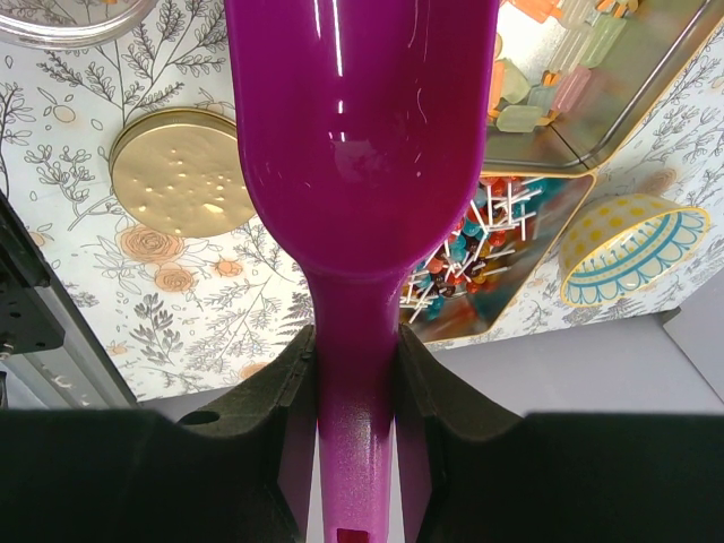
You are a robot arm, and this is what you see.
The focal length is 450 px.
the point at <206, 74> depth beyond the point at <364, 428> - 9.3 cm.
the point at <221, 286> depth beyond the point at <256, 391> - 25.4 cm.
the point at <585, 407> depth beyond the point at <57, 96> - 37.1 cm.
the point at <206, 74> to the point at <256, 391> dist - 18.2 cm.
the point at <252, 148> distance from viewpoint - 9.8 cm.
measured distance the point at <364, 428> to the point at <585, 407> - 55.5 cm.
